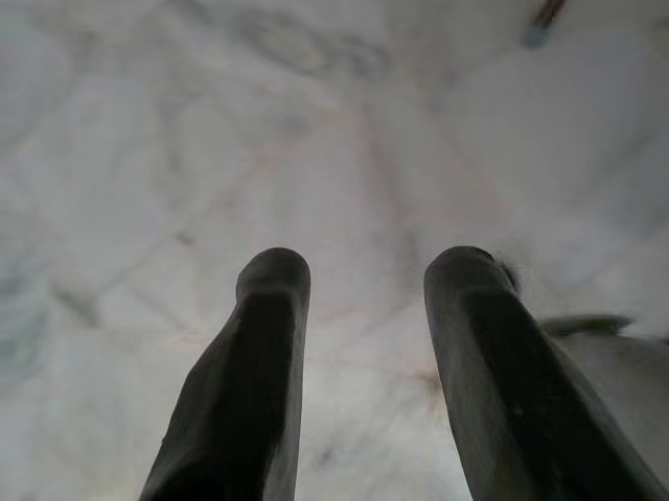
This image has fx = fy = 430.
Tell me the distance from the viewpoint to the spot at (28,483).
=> 79.5 cm
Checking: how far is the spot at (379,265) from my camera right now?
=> 63.0 cm
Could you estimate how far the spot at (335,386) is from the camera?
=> 65.0 cm
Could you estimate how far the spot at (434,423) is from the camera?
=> 62.9 cm
